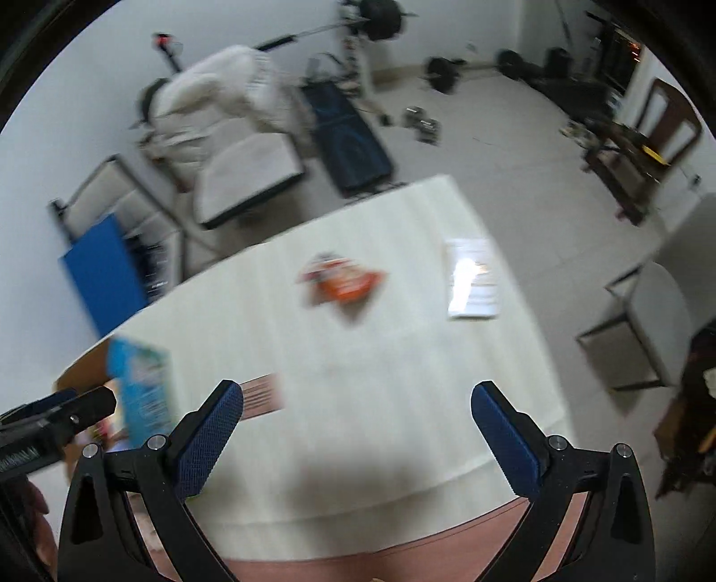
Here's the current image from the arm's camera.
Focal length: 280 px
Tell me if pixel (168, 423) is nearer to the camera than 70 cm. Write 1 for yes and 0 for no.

1

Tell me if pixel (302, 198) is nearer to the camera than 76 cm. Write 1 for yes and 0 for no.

0

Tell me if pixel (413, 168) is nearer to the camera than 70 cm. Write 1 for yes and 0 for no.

0

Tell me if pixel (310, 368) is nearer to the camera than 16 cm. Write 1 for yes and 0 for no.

0

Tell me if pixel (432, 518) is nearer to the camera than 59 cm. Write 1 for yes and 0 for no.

1

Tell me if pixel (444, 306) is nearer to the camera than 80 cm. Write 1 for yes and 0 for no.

1

